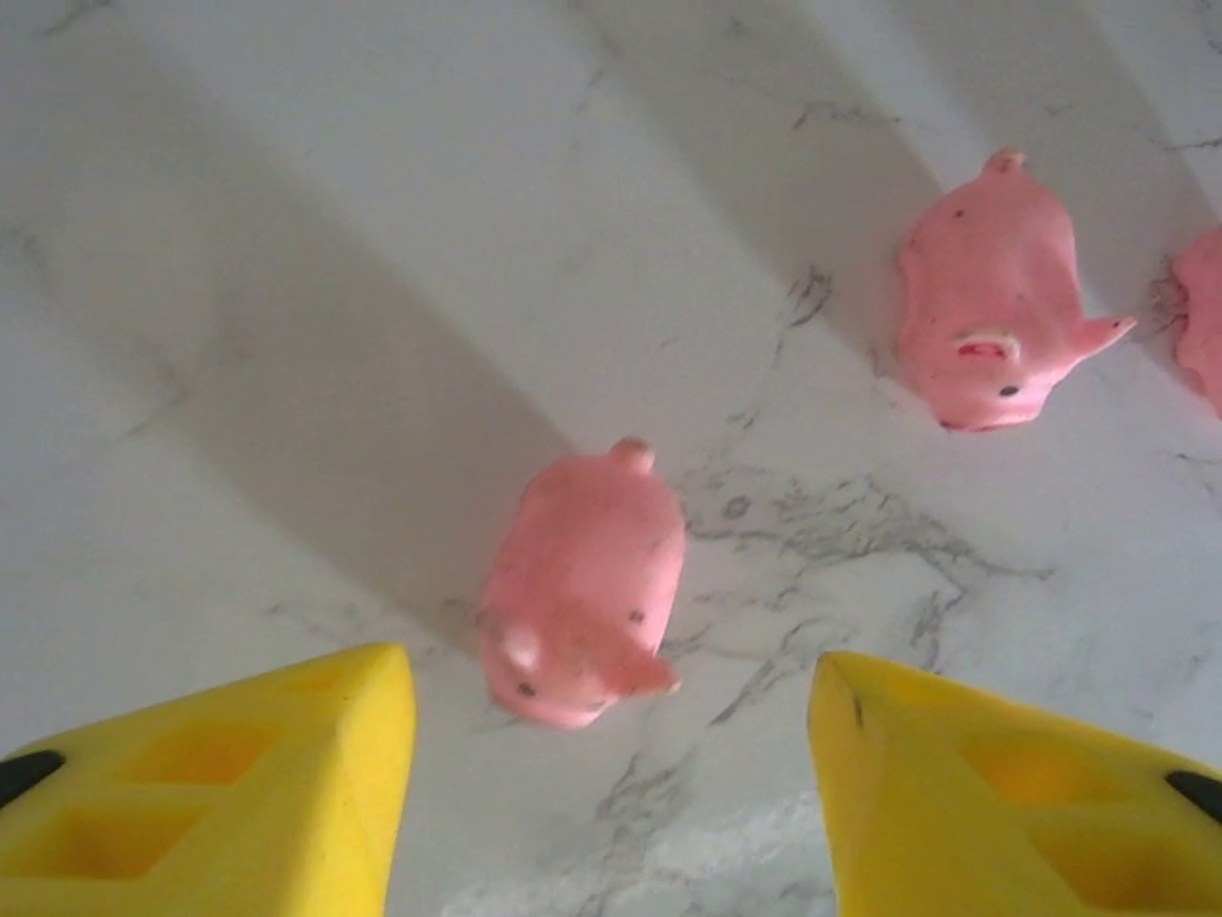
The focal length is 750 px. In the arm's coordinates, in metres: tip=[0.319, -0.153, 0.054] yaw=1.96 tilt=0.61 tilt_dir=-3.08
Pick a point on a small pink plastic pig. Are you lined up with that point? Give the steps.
Small pink plastic pig: pixel (583, 608)
Where the gripper would land if lowered vertically: (590, 658)
Error right in the image: about -0.001 m
Error up in the image: about 0.007 m
Image right, in the arm's axes = (cos(yaw), sin(yaw)) = (cos(1.96), sin(1.96)) = (-0.379, 0.925)
Image up, in the arm's axes = (-sin(yaw), cos(yaw)) = (-0.925, -0.379)
Move = error right * image right + error up * image up = -0.001 * (-0.379, 0.925) + 0.007 * (-0.925, -0.379) = (-0.006, -0.004) m
Target = tip + move = (0.319, -0.153) + (-0.006, -0.004) = (0.313, -0.157) m
Length of the move = sqrt((-0.006)^2 + (-0.004)^2) = 0.007 m
Lined up (within 0.02 m)? 0.007 < 0.02, so yes
